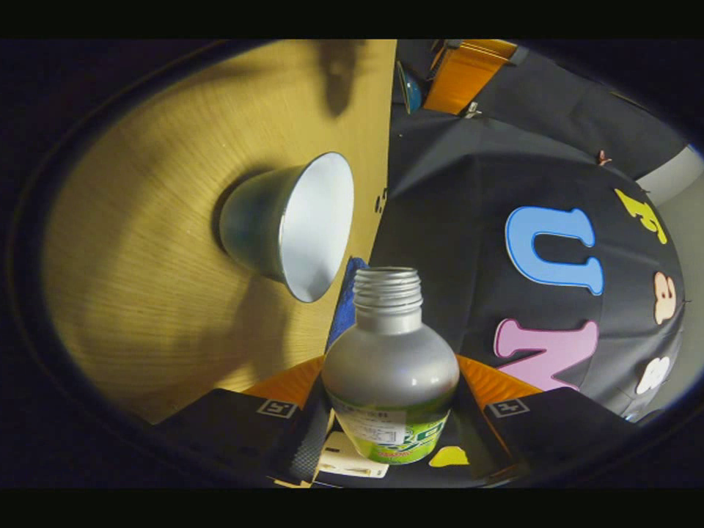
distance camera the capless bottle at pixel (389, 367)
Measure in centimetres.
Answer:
About 7.8 cm
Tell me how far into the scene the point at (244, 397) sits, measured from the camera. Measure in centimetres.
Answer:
About 7.3 cm
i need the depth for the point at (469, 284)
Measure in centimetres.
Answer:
About 49.9 cm
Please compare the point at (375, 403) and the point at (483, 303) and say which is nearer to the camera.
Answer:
The point at (375, 403)
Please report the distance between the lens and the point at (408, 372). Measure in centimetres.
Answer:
About 7.7 cm
